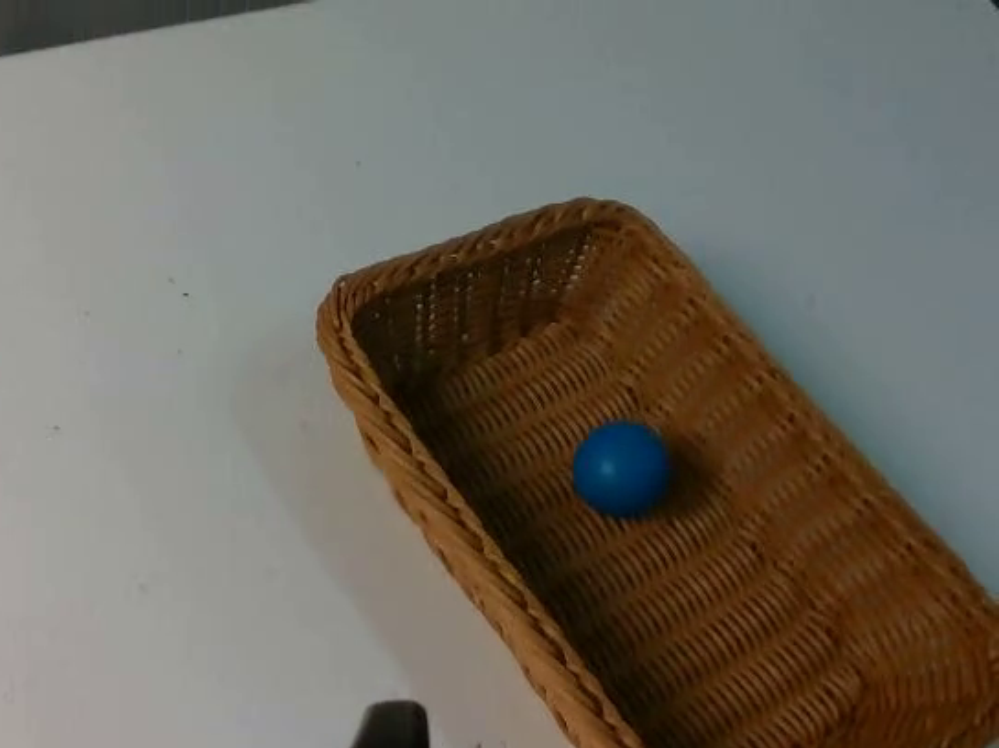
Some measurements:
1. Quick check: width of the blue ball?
About 42mm.
